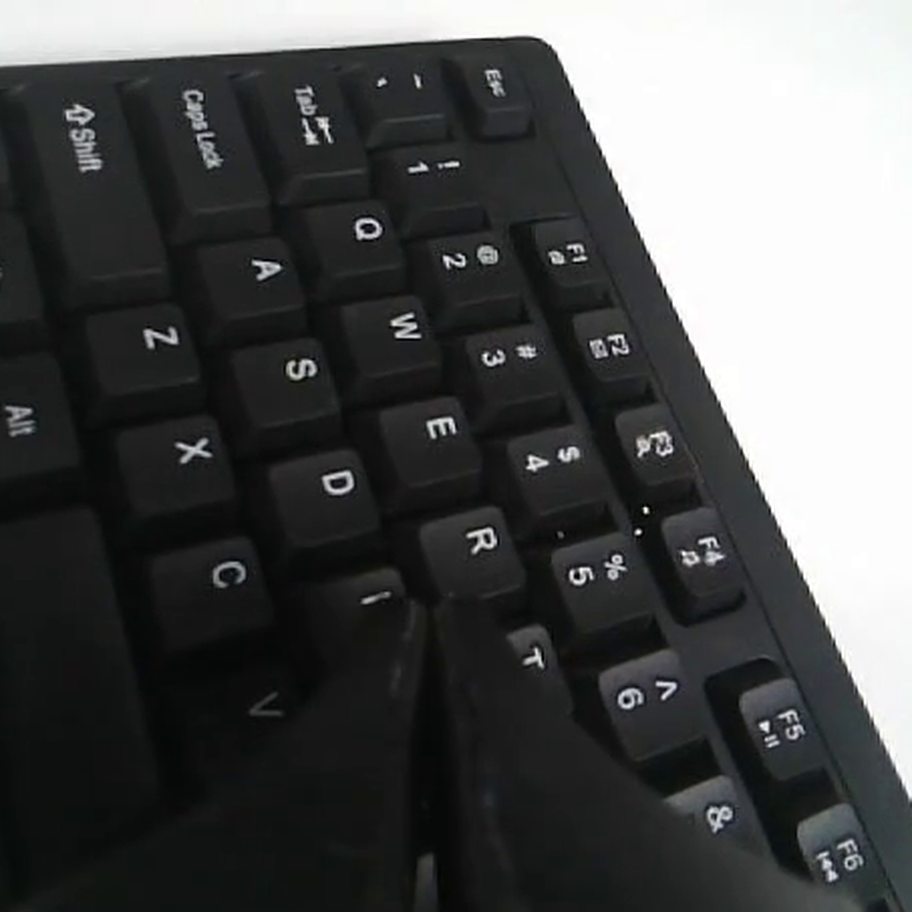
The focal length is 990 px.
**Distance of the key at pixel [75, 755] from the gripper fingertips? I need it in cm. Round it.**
4

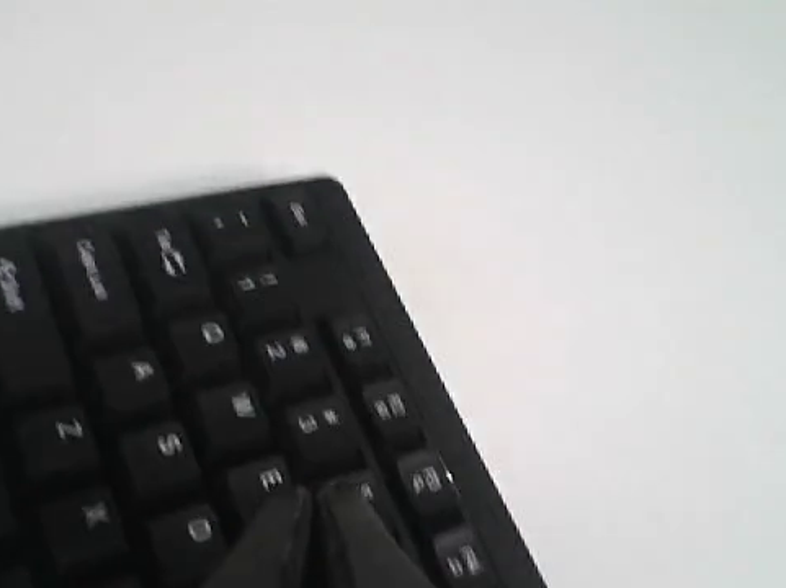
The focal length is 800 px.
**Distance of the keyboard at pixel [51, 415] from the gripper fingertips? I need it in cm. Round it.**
8

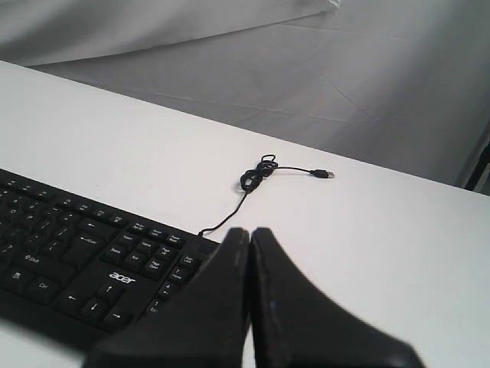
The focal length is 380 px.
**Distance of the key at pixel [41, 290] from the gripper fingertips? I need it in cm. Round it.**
24

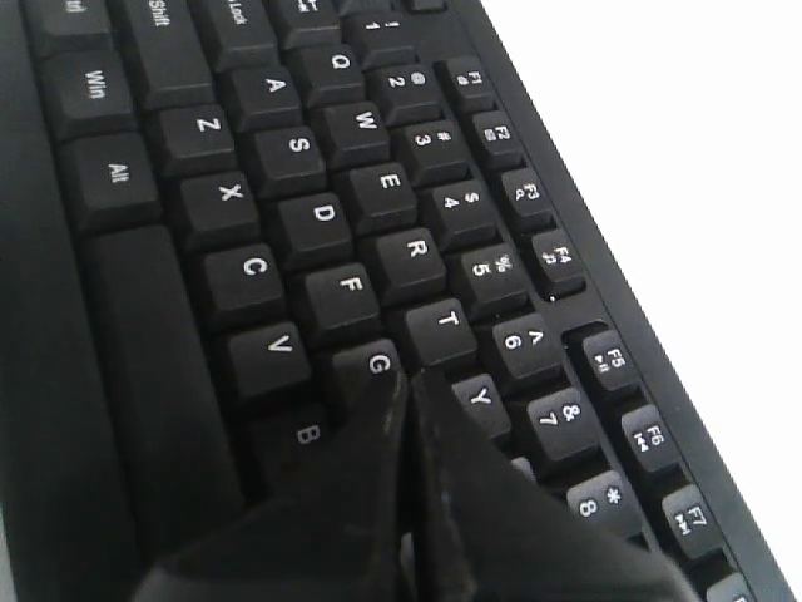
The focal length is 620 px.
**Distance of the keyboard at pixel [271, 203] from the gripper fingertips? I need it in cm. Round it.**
6

